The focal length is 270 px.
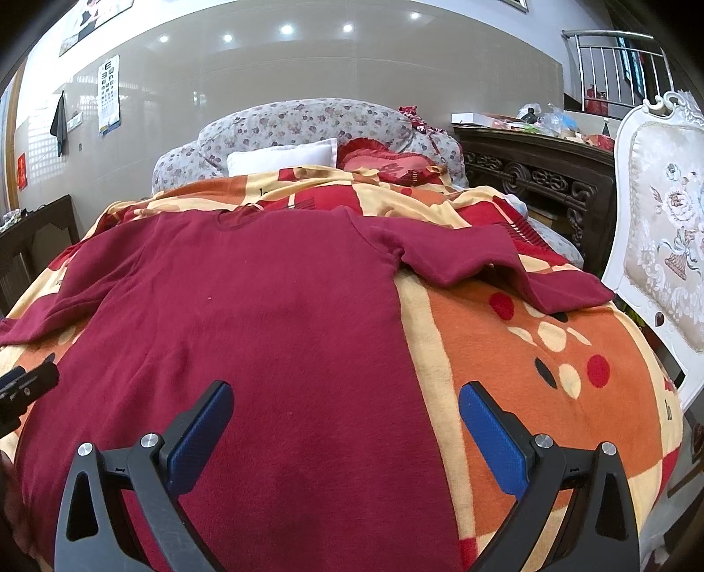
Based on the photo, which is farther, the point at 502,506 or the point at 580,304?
the point at 580,304

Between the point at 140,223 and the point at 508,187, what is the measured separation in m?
1.234

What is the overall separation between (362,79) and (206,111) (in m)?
0.786

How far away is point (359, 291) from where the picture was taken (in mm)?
230

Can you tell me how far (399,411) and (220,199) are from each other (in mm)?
593

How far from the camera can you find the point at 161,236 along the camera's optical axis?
0.324 meters

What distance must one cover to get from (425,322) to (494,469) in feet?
0.518

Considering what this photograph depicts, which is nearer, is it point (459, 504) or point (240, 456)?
point (459, 504)

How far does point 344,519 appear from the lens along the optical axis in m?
0.099

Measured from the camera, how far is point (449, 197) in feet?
1.911

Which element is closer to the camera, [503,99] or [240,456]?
[240,456]

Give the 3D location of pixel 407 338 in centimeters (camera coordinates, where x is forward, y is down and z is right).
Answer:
(20.8, 2.7, 4.7)

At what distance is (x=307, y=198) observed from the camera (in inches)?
18.77

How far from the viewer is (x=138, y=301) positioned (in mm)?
239

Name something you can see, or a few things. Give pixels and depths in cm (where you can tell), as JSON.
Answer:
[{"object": "white upholstered chair", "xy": [660, 229]}, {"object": "blanket", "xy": [549, 396], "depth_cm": 15.0}, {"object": "dark carved wooden sideboard", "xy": [541, 185], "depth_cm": 73.8}, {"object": "red cushion", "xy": [387, 167], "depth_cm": 84.5}]

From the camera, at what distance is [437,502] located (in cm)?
10.0

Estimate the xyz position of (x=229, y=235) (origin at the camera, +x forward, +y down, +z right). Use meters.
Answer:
(0.322, -0.089, -0.154)

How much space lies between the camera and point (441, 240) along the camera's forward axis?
0.882ft
